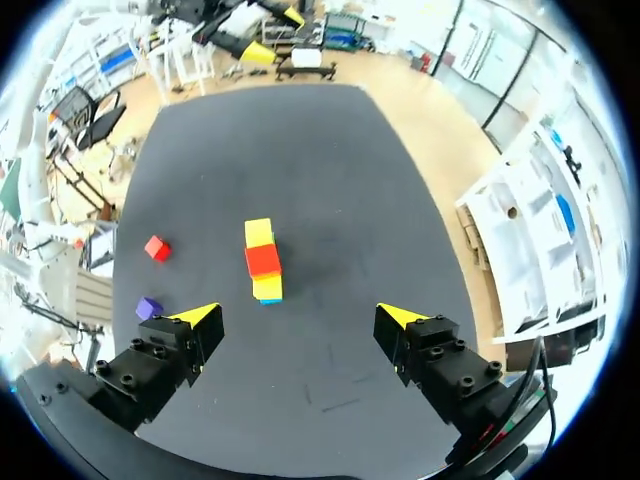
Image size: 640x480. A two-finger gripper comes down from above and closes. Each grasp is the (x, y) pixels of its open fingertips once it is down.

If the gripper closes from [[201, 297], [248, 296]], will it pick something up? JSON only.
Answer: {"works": false, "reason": "misses"}

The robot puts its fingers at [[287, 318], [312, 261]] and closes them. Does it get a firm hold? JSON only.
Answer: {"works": false, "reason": "misses"}

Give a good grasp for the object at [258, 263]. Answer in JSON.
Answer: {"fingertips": [[243, 279], [292, 273]]}

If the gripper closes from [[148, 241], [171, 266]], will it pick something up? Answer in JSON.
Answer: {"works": true}

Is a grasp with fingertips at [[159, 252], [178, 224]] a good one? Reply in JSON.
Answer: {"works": false, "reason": "finger_hits_object"}

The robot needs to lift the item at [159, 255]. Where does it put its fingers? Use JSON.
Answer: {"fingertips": [[149, 259], [169, 237]]}

